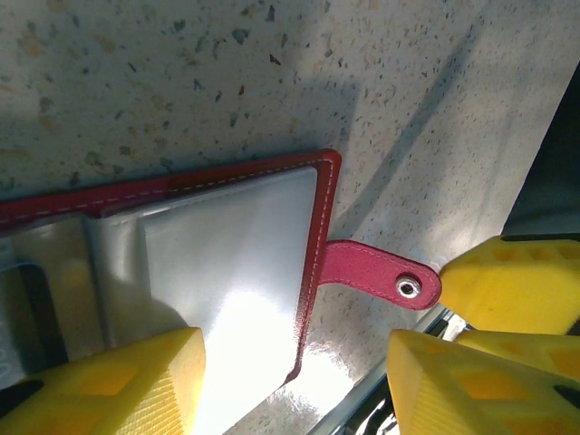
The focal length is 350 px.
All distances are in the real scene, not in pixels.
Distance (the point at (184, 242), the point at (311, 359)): 13.0 cm
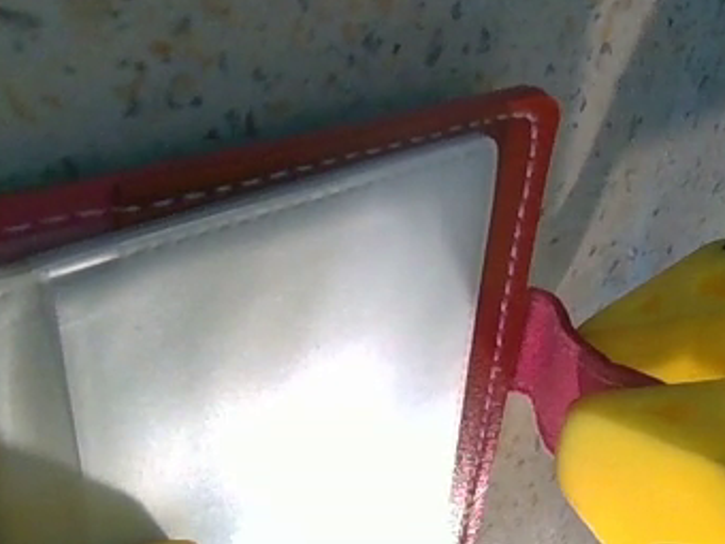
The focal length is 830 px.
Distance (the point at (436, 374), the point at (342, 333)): 2.2 cm
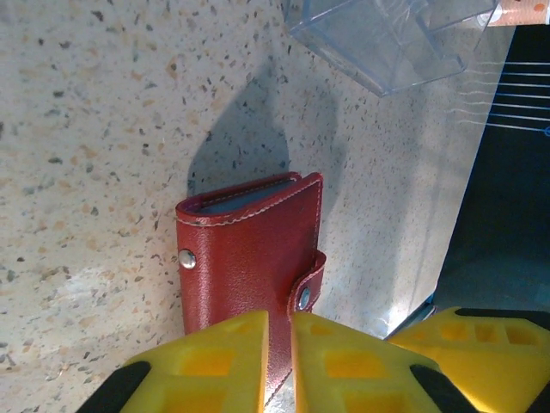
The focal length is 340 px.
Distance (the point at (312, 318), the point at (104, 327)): 6.7 cm
